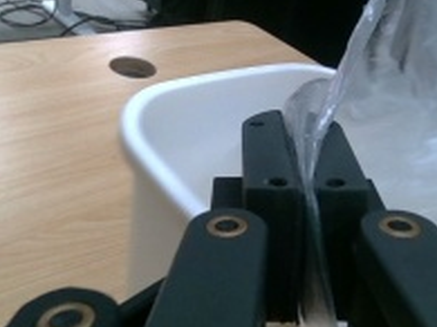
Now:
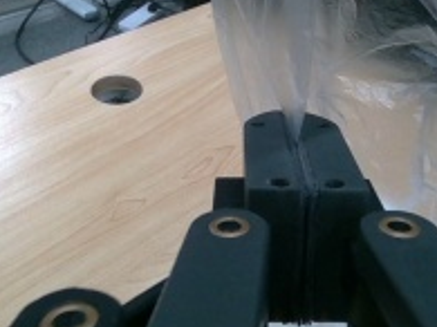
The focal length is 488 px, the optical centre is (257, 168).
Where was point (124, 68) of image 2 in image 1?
[142, 53]
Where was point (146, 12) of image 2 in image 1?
hidden
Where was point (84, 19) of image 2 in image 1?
hidden
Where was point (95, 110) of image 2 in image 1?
[112, 78]
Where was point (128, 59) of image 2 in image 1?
[147, 48]
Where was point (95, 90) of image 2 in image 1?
[114, 64]
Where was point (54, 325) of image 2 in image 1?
on the gripper
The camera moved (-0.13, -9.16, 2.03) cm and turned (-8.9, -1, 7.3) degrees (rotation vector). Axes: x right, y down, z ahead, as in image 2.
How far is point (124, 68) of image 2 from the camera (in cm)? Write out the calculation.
Match in image 1: (142, 53)
Lens distortion: small
Corrected for the turn = (142, 53) rotated by (8.9, 1, -7.3) degrees = (126, -14)
Shift in y = -14 - 68 = -82 px
Pixels from centre = -14 - 168 = -182 px
Depth = (focal length × move down - pixels from centre × move ahead) / shift = (488 × (-9.16) - (-182) × 2.03) / (-82) = (-4470.08 - (-369.46)) / (-82) = -4100.62 / (-82) = 50.0 cm
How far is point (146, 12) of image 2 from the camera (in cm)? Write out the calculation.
Match in image 1: hidden, so can't triangulate
Depth by eye ≈ 178.7 cm
